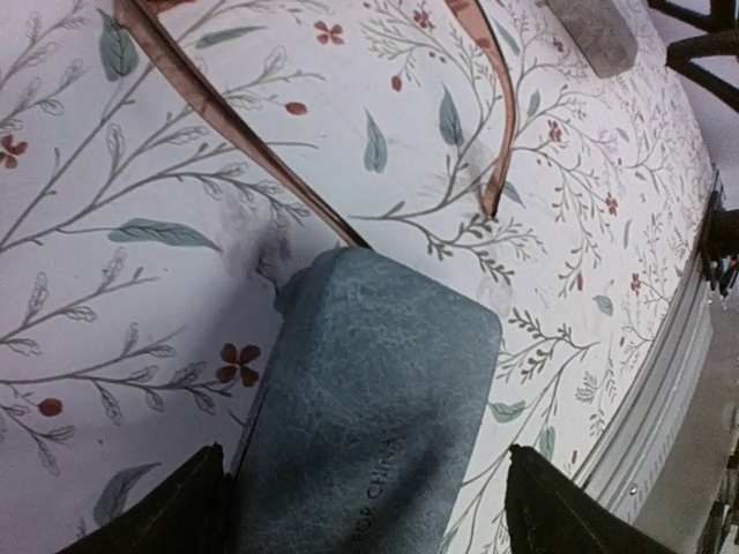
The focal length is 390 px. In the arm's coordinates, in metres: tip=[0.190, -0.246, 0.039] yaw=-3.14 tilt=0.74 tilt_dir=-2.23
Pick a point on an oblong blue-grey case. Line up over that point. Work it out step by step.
Oblong blue-grey case: pixel (363, 426)
Where the gripper would land: (367, 470)
Error right in the image ≈ -0.002 m
Error up in the image ≈ 0.013 m
Image right, in the arm's axes = (cos(yaw), sin(yaw)) = (cos(-3.14), sin(-3.14)) = (-1.000, -0.002)
Image up, in the arm's axes = (-sin(yaw), cos(yaw)) = (0.002, -1.000)
Move = error right × image right + error up × image up = -0.002 × (-1.000, -0.002) + 0.013 × (0.002, -1.000) = (0.002, -0.013) m
New position = tip + move = (0.190, -0.246) + (0.002, -0.013) = (0.192, -0.259) m
Length of the move = √(0.002² + (-0.013)²) = 0.013 m
Lined up to begin with (within 0.02 m)? 0.013 < 0.02, so yes
